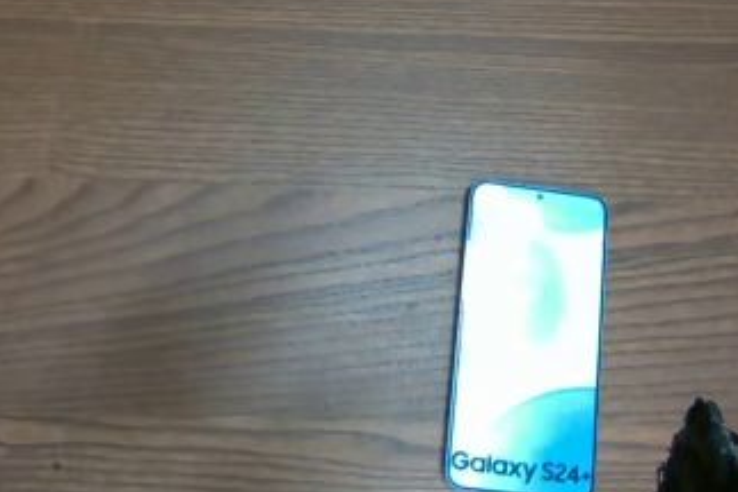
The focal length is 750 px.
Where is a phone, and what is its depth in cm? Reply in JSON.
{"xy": [535, 250], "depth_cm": 39.3}
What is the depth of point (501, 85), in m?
0.42
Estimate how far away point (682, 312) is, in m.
0.40
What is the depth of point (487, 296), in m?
0.39
